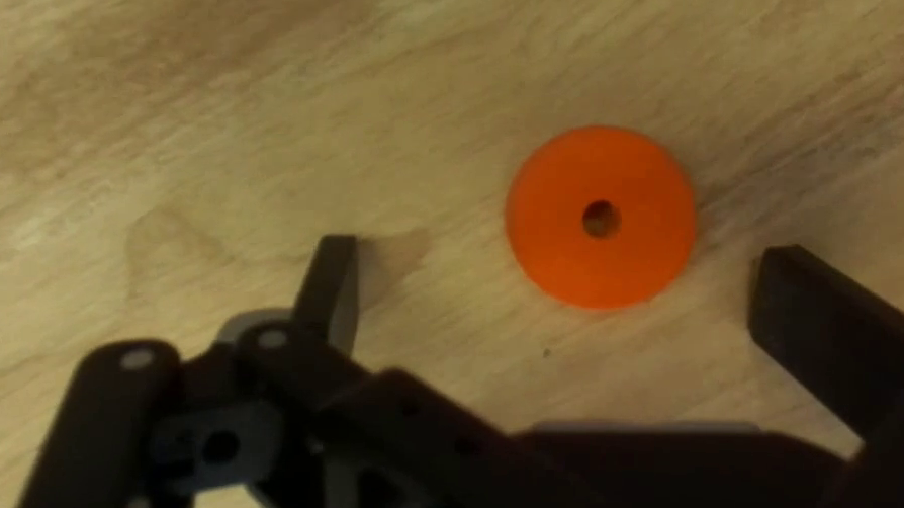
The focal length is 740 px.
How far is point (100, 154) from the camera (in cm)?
15.9
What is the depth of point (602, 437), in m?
0.10
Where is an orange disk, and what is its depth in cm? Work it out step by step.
Position in the image: (602, 196)
Endpoints: (506, 217), (695, 217)
Size in the image = 695 - 506 = 189 px
Real size ≈ 3.7 cm
Depth = focal length × real size / size in the image = 740 × 3.7 / 189 = 14.5 cm
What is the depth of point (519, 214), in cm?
14.9
